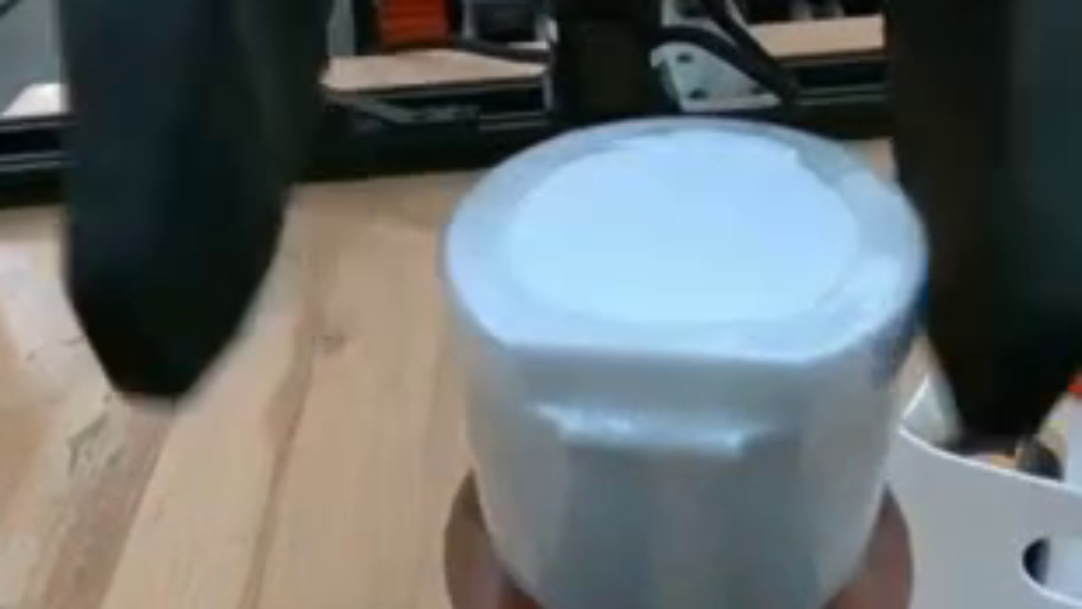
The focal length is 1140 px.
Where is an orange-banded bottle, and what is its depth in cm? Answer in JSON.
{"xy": [681, 253], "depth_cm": 5.9}
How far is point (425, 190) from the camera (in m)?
0.544
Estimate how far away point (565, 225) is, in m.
0.061
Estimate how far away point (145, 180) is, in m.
0.062
